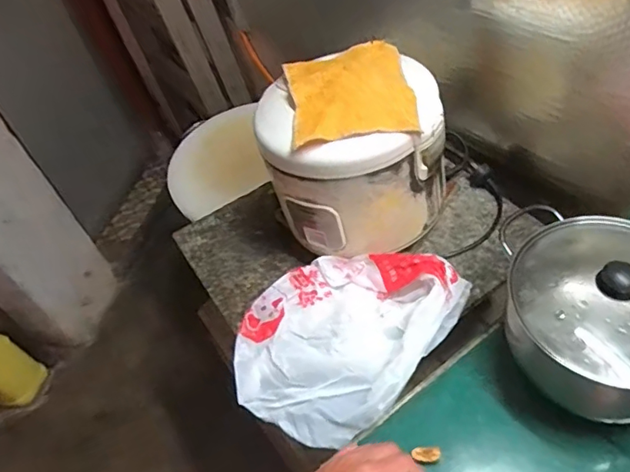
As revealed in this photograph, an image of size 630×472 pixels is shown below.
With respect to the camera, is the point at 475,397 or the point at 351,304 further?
the point at 351,304

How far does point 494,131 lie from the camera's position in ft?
3.190

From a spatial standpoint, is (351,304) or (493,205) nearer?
(351,304)

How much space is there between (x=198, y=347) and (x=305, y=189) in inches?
51.43

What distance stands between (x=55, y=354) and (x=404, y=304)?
1.509 metres

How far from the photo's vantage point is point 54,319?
70.46 inches

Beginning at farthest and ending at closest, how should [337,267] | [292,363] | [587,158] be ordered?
[587,158], [337,267], [292,363]

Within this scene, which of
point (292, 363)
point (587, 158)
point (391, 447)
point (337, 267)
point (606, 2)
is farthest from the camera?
point (587, 158)

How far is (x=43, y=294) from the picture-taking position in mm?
1734

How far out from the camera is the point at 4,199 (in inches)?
59.64

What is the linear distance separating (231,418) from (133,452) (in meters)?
0.284

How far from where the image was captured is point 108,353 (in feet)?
6.204

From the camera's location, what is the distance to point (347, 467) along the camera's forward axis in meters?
0.473

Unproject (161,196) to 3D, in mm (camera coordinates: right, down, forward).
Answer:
(-600, -160, 2208)

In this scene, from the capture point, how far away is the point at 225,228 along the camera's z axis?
37.58 inches

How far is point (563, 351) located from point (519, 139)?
1.894 feet

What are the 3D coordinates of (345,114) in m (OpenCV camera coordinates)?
(0.039, -0.151, 0.653)

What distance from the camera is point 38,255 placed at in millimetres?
1682

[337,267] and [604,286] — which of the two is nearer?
[604,286]

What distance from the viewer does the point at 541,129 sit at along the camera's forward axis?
96.7 cm

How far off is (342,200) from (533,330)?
29.8cm

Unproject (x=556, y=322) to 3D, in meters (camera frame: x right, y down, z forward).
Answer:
(0.251, 0.091, 0.524)

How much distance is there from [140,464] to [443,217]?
1.265 meters
